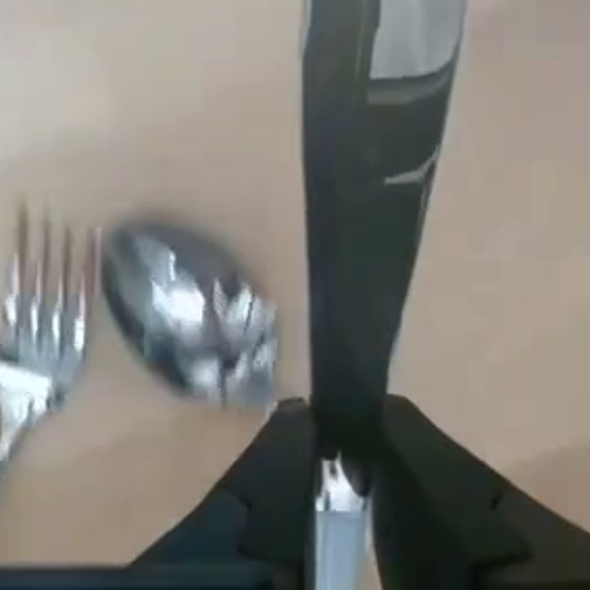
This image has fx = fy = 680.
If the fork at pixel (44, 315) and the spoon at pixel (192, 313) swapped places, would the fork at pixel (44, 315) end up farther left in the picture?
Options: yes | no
no
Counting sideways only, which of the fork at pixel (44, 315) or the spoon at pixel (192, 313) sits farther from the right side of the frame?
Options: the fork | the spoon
the fork
